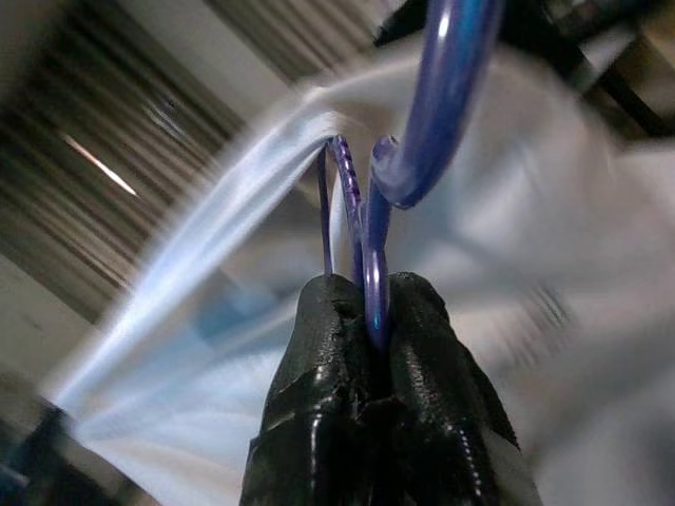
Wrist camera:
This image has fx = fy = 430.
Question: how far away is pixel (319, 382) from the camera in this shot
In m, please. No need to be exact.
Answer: That's 0.06 m.

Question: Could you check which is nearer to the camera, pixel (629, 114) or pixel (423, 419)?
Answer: The closer one is pixel (423, 419).

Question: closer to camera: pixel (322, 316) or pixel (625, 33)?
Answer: Pixel (322, 316), it seems.

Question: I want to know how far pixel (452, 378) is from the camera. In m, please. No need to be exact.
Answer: Pixel (452, 378) sits about 0.06 m away.

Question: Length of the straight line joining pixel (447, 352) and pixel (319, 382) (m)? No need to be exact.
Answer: 0.02 m

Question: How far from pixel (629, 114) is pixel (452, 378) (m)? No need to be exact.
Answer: Looks like 1.06 m.

